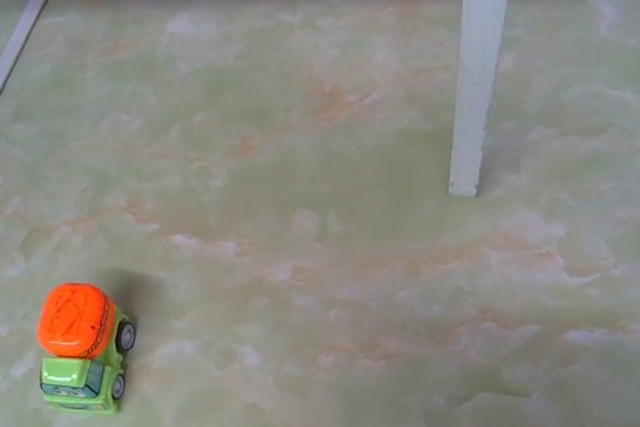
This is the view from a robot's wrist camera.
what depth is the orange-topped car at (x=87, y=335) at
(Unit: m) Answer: 0.208 meters
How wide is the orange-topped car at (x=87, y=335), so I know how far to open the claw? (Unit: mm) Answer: 36 millimeters
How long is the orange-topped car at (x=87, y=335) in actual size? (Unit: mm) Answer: 50 millimeters
